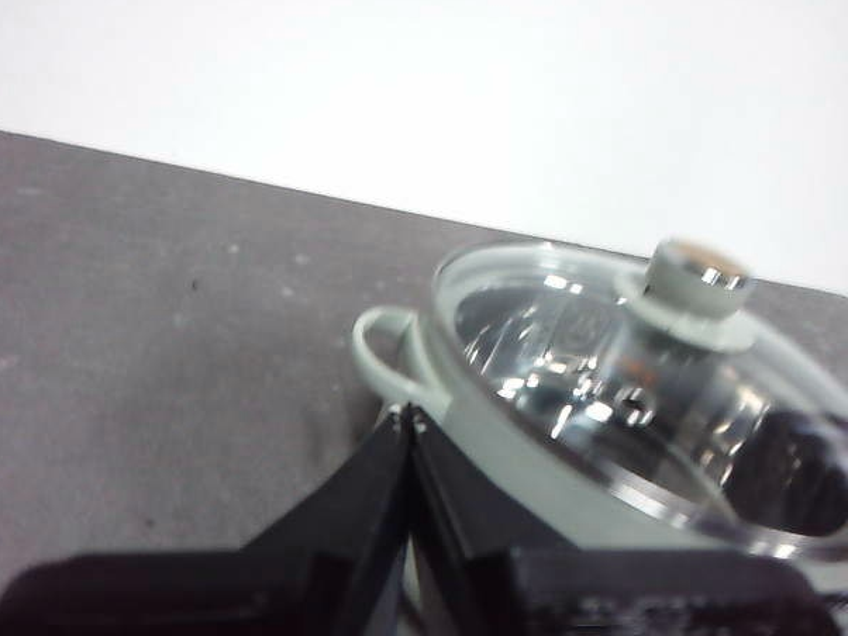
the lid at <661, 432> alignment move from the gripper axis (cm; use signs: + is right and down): +15, +14
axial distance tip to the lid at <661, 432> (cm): 22
